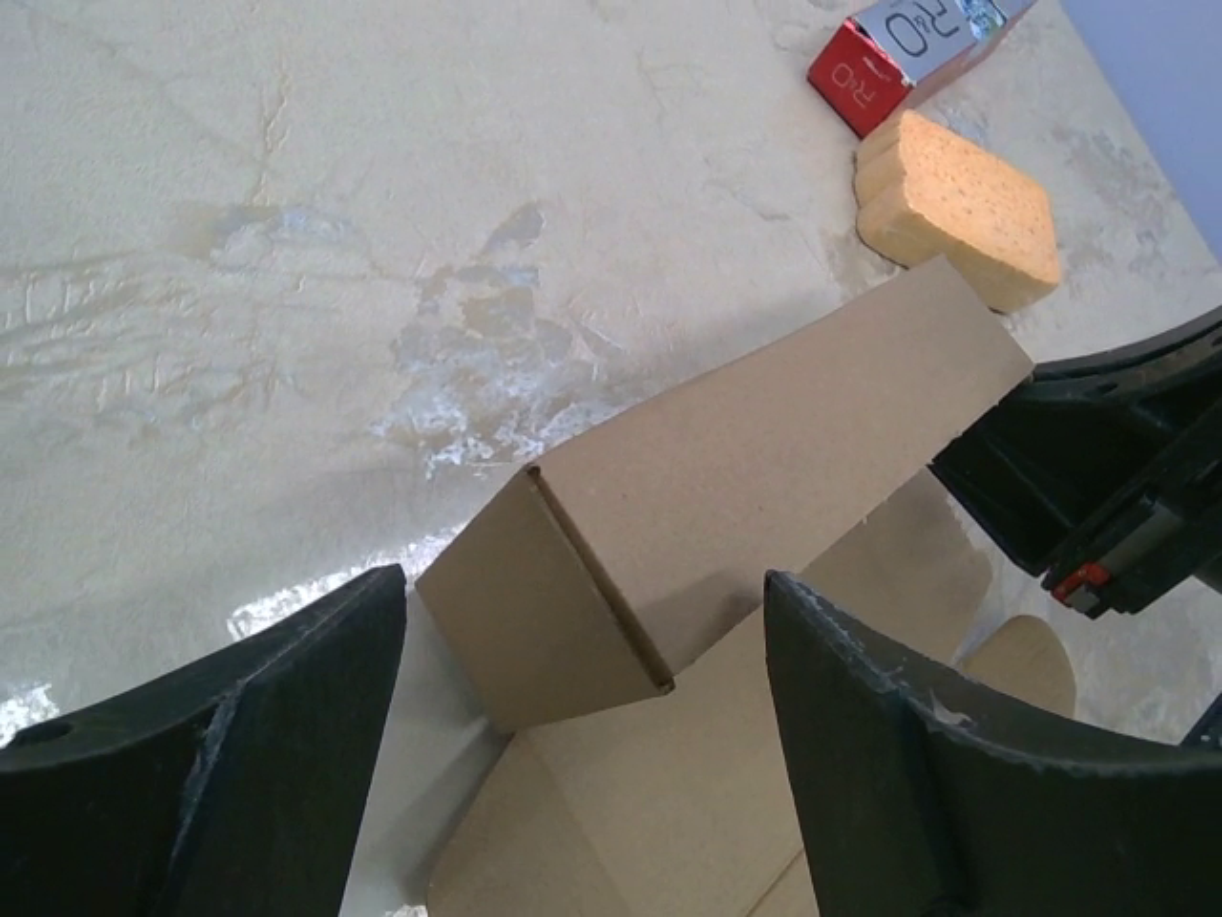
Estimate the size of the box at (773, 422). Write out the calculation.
Physical span ≈ 19.6 cm
Endpoints: (474, 685), (950, 268)
Span in pixels = √((950 - 474)² + (685 - 268)²) = 633 px
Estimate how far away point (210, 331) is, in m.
0.226
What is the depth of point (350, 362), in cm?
24.2
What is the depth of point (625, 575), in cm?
14.2
